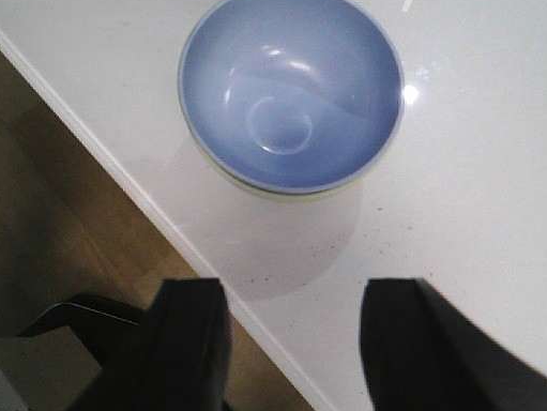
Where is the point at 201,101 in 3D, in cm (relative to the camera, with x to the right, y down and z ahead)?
(-4.4, -6.5, 32.4)

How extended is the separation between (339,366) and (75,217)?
1.026 m

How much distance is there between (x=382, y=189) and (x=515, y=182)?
93 mm

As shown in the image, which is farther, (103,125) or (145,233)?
(145,233)

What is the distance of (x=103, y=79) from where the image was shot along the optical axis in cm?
39.1

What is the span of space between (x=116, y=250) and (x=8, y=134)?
0.412 m

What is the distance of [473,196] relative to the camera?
36.3 centimetres

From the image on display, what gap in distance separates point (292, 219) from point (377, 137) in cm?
8.1

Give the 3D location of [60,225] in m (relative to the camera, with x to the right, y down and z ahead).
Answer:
(-0.485, 0.044, 1.221)

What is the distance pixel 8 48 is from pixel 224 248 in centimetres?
22.9

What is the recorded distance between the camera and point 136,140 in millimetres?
377

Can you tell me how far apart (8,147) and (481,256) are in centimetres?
122.8

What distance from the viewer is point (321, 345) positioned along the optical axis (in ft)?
1.093

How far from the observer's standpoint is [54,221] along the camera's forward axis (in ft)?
4.017

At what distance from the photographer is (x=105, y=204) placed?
1235mm

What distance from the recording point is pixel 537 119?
0.381 meters

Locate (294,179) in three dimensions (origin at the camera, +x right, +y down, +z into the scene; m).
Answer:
(0.014, -0.017, 0.337)

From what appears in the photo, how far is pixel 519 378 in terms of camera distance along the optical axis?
76 millimetres

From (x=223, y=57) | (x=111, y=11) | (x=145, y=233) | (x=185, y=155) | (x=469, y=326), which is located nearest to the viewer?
(x=469, y=326)

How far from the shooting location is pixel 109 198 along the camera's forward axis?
1.239 meters

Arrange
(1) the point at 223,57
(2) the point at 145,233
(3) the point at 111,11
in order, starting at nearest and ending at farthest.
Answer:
(1) the point at 223,57 → (3) the point at 111,11 → (2) the point at 145,233

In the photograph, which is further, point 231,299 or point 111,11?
point 111,11

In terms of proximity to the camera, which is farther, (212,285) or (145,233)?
(145,233)
